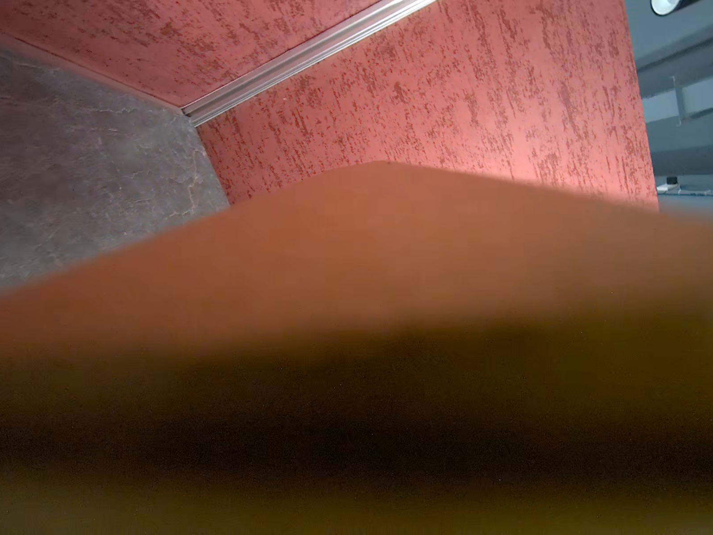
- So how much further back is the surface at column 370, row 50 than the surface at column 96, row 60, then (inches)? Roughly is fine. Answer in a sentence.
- The depth gap between the surface at column 96, row 60 and the farther surface at column 370, row 50 is 10 inches.
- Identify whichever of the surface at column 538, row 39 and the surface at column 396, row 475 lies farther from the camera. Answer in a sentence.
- Checking the surface at column 538, row 39 against the surface at column 396, row 475, the farther from the camera turns out to be the surface at column 538, row 39.
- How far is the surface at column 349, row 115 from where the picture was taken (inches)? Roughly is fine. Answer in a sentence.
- The camera is separated from the surface at column 349, row 115 by 27 inches.
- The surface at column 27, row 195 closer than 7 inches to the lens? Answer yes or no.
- no
